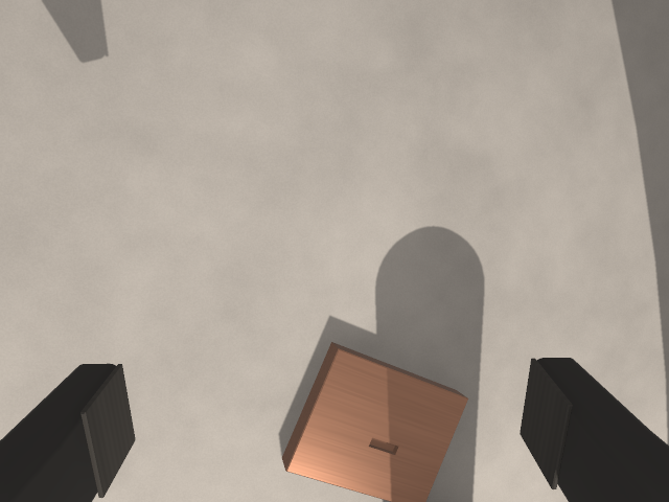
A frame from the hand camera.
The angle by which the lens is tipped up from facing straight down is 16°.
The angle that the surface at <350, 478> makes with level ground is 0°.
